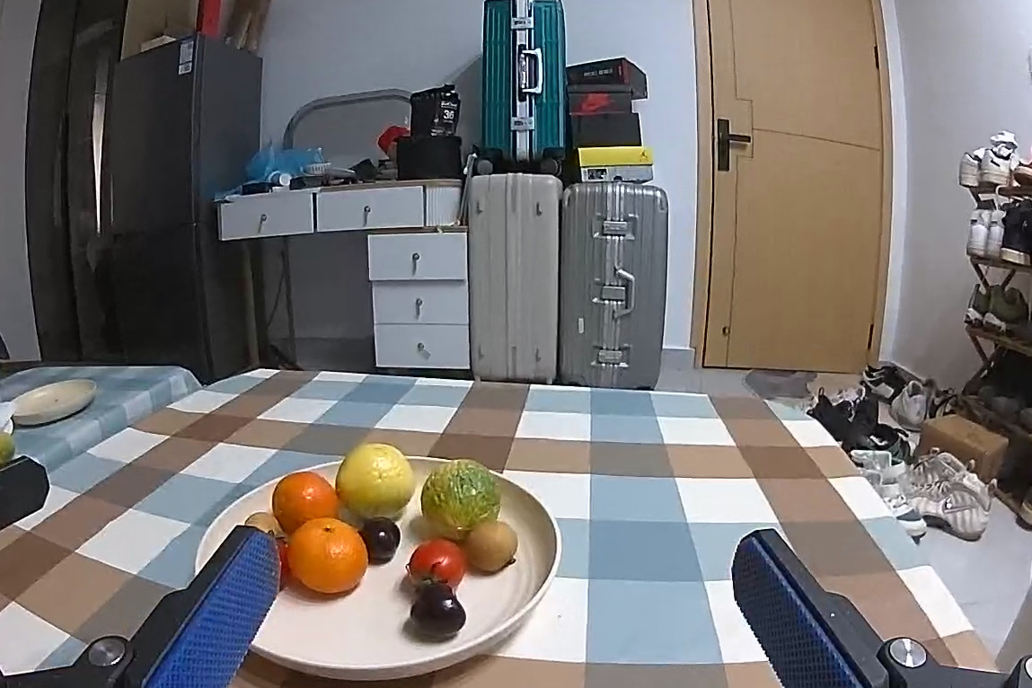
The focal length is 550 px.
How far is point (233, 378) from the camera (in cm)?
64.5
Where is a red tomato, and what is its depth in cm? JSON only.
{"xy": [437, 557], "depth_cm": 26.4}
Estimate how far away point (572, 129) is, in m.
1.800
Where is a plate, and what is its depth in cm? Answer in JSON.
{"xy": [357, 634], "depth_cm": 23.9}
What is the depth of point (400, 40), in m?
2.089
